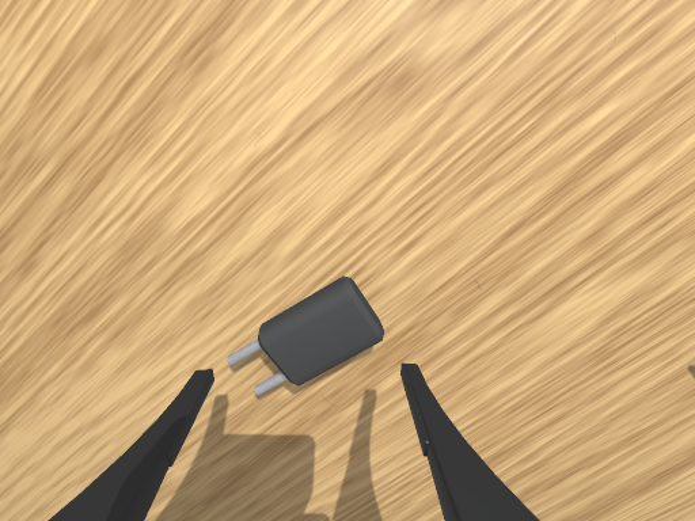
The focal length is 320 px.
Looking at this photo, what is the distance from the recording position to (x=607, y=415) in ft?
0.548

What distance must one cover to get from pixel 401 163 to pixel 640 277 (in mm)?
119

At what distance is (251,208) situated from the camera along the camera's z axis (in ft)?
0.414

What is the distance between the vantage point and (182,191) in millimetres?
123

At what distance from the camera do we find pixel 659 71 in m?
0.115

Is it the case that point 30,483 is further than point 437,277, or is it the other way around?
point 30,483

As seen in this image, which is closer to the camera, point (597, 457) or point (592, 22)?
point (592, 22)

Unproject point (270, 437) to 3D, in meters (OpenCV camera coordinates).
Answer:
(-0.039, 0.090, 0.164)

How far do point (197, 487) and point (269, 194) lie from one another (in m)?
0.164

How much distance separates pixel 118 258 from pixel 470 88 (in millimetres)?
151

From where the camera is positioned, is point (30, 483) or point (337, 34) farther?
point (30, 483)

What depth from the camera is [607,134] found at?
0.122m

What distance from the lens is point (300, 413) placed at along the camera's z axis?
0.524 feet

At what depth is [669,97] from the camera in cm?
11.8

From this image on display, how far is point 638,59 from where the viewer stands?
0.374 feet

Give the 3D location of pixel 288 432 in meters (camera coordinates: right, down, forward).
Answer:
(-0.030, 0.087, 0.163)

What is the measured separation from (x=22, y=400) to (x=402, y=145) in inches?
8.18
